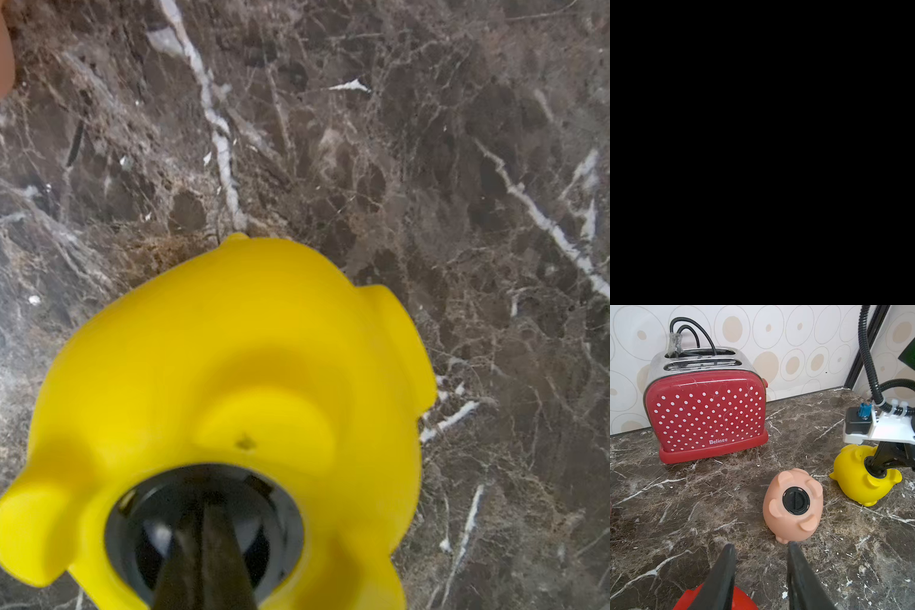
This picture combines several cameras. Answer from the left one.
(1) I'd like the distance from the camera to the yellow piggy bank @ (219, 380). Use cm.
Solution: Somewhere near 8.0 centimeters.
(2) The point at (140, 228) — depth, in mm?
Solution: Its depth is about 152 millimeters.
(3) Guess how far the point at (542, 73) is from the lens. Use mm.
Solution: The depth is 218 millimeters.
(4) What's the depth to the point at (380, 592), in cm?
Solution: The depth is 9.2 centimeters.
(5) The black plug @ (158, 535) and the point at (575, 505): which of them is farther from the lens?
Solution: The point at (575, 505).
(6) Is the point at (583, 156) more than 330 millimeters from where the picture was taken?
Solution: No
